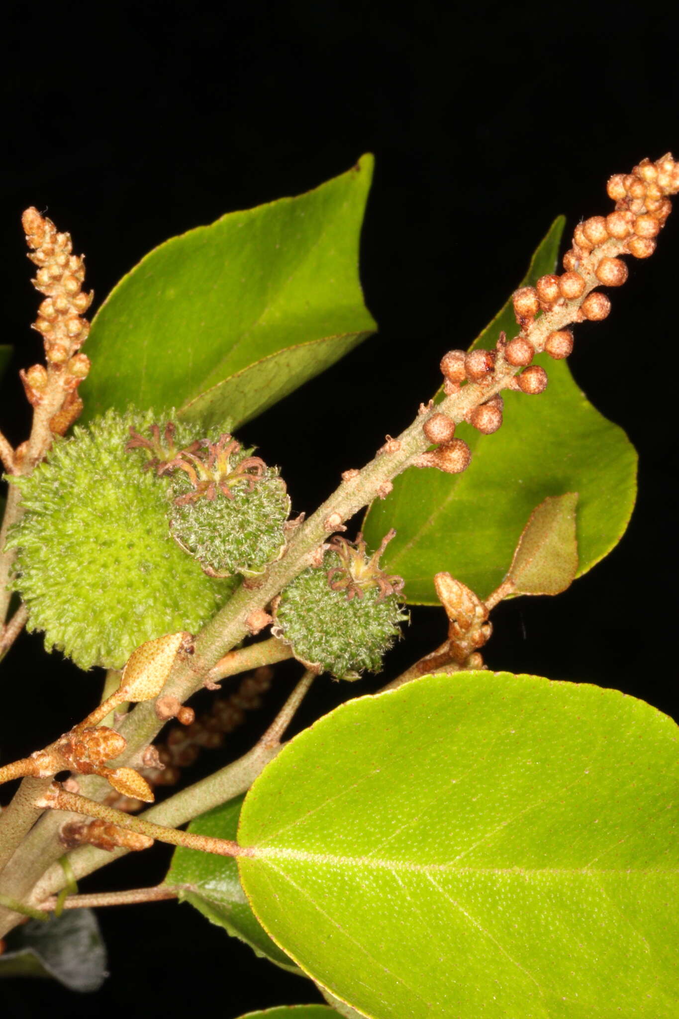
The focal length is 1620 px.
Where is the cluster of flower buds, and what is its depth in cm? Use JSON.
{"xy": [58, 318], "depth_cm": 8.9}
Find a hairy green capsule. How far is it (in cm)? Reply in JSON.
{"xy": [107, 544], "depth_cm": 9.0}
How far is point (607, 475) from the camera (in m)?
0.101
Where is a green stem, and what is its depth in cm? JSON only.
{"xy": [137, 823], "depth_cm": 8.1}
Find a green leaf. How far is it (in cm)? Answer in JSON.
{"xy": [510, 480], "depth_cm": 10.4}
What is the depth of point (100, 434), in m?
0.092
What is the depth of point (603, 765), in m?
0.084
